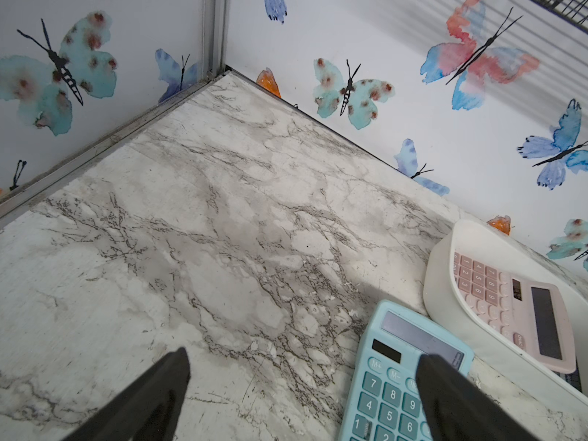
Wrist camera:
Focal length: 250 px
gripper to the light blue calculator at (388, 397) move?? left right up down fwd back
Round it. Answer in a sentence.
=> The move that takes the tool tip to the light blue calculator at (388, 397), in its own frame, is 0.08m right, 0.16m down and 0.08m forward.
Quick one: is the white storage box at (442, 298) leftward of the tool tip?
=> No.
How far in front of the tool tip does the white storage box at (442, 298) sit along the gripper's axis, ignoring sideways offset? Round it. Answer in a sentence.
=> The approach depth from the fingertips to the white storage box at (442, 298) is about 0.16m.
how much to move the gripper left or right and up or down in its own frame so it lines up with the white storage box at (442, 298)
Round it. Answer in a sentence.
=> In the gripper frame, pointing the fingers straight at the white storage box at (442, 298) calls for a shift of 0.17m right and 0.12m down.
